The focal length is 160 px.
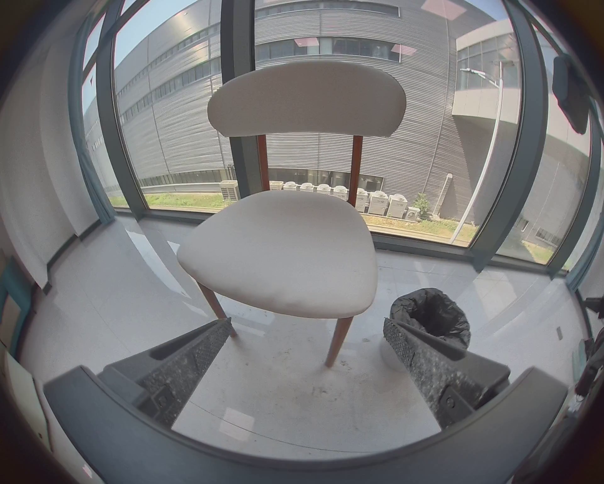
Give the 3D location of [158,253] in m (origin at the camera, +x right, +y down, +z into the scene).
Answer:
(-0.993, 0.075, 0.906)

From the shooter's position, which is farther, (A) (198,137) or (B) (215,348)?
(A) (198,137)

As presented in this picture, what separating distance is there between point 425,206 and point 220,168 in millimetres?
1254

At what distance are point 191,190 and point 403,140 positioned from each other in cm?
140.6

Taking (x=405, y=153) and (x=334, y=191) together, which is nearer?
(x=405, y=153)

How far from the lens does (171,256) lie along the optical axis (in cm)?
88.8

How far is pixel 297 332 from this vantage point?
0.58 metres

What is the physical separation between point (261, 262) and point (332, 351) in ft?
1.06

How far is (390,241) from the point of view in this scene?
89.7 cm

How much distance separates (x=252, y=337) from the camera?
55.9 cm

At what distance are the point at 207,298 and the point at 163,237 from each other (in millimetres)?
1075

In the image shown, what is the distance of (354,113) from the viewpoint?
28.3cm

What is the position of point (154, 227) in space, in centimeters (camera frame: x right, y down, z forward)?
(-132.5, -14.1, 115.9)

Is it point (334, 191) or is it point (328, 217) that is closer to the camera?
point (328, 217)

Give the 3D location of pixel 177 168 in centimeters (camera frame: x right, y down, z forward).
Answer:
(-92.7, -55.5, 97.2)

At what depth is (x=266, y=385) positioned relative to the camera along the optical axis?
0.43 meters

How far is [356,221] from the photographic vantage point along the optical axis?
1.211 feet

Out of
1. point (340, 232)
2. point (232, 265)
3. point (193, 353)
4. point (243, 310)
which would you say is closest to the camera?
point (193, 353)

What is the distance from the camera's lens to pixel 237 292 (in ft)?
0.76

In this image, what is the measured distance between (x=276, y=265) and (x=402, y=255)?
0.89 meters

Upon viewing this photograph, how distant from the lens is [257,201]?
1.430 ft

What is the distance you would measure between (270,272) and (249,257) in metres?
0.05

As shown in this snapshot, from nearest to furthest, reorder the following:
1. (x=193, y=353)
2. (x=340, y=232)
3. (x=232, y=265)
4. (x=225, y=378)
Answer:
(x=193, y=353)
(x=232, y=265)
(x=340, y=232)
(x=225, y=378)
